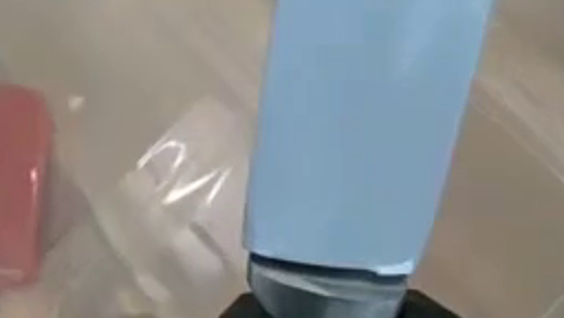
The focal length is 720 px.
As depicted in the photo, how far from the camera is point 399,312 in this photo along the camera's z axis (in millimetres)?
94

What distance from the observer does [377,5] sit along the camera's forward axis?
0.278 feet

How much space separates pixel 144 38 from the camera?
0.952 feet

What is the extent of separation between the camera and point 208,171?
262mm

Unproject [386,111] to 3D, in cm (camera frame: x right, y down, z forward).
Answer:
(1.3, -0.6, 8.7)

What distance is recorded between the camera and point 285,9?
8.6 centimetres

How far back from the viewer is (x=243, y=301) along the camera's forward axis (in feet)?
0.320

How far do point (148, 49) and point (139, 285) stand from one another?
0.313ft

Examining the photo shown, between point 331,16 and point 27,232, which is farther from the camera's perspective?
point 27,232

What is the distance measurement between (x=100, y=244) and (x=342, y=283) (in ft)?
0.632

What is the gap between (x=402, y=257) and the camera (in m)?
0.091

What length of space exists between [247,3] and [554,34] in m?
0.113

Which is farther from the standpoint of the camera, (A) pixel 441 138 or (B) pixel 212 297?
(B) pixel 212 297

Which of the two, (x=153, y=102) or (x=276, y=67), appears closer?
(x=276, y=67)

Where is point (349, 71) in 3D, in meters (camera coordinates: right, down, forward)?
(0.008, -0.010, 0.086)

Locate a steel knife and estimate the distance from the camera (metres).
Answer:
(397,40), 0.085 metres

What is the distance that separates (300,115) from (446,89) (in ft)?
0.058

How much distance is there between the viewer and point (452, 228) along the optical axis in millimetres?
227
